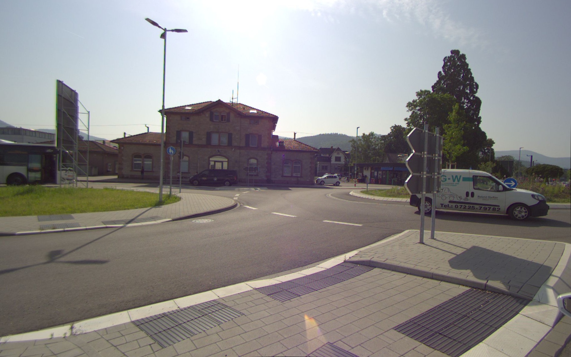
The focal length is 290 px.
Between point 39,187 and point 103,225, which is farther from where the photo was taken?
point 39,187

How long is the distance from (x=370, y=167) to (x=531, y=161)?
2971cm

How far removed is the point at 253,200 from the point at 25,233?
1001cm

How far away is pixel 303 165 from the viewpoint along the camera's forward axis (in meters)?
40.4

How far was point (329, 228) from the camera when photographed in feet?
27.1

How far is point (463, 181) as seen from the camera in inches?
460

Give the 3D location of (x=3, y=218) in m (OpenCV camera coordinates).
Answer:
(-8.20, 1.05, 8.43)

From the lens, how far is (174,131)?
3835cm

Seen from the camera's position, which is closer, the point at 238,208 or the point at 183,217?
the point at 183,217

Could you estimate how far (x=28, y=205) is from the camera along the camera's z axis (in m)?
10.4

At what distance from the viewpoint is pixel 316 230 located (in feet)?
26.6

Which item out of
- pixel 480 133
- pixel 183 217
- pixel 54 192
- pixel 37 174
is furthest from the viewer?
pixel 480 133

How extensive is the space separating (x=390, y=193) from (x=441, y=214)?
26.3 feet

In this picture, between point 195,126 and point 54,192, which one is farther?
point 195,126

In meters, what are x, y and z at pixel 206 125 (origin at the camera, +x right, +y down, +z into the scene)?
(-10.66, -7.05, 38.58)

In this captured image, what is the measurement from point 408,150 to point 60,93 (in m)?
18.7

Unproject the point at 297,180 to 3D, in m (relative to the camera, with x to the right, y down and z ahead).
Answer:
(1.37, 0.01, 40.32)

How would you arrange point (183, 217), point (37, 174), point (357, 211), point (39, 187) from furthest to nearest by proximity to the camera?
point (37, 174) → point (39, 187) → point (357, 211) → point (183, 217)

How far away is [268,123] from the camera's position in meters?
39.4

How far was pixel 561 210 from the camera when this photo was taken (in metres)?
12.2

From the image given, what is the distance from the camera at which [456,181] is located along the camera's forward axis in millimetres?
11687

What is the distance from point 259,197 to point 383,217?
9127mm

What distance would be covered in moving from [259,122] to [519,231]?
3418 centimetres
